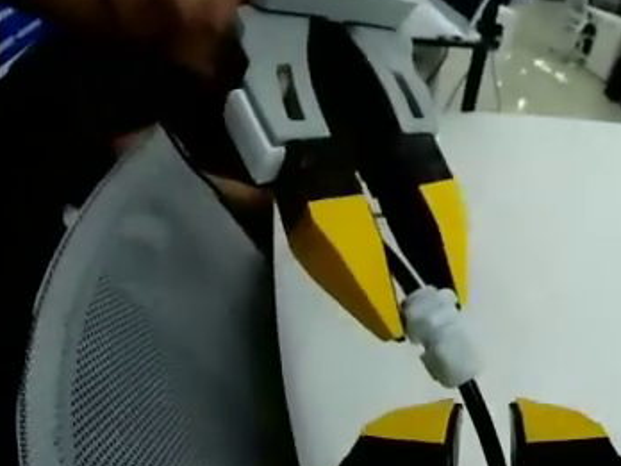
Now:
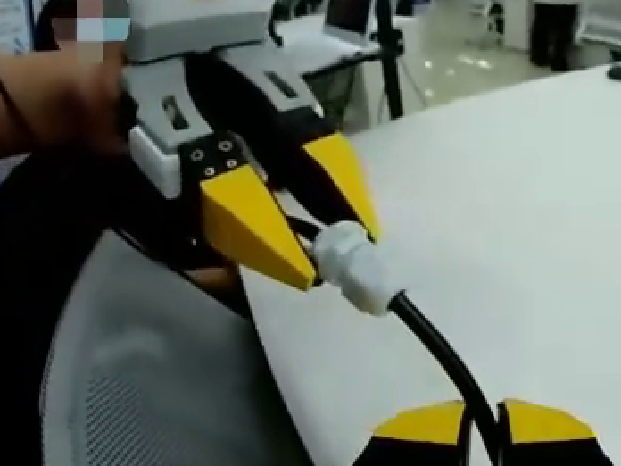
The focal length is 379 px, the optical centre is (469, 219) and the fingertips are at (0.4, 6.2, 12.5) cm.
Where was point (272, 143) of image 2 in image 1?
[386, 166]
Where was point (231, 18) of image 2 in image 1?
out of view
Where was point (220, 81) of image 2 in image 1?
[345, 65]
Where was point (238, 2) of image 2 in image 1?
out of view
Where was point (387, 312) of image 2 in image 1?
[454, 388]
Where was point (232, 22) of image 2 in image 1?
[376, 2]
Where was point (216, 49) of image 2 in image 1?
[349, 23]
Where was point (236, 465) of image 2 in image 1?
[215, 400]
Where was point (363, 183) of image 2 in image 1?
[464, 243]
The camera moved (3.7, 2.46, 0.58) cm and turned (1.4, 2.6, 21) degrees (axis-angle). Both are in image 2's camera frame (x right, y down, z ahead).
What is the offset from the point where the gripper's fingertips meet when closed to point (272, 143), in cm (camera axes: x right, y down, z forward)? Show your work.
In image 1: (386, 166)
Lens distortion: too large to triangulate
Depth ~ 14.2 cm
Right of the camera ~ -8.3 cm
Down from the camera ~ -3.2 cm
Offset = (right, down, depth) - fingertips = (-8.3, -3.2, 14.2) - (0.4, 6.2, 12.5) = (-8.7, -9.4, 1.7) cm
Would closing now pinch that exact spot? no
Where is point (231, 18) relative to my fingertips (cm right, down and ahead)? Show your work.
In image 1: out of view, so can't triangulate
Depth ~ 13.3 cm
Right of the camera ~ -11.2 cm
Down from the camera ~ -9.4 cm
Offset = (right, down, depth) - fingertips = (-11.2, -9.4, 13.3) - (0.4, 6.2, 12.5) = (-11.6, -15.6, 0.8) cm
Would closing now pinch that exact spot? no
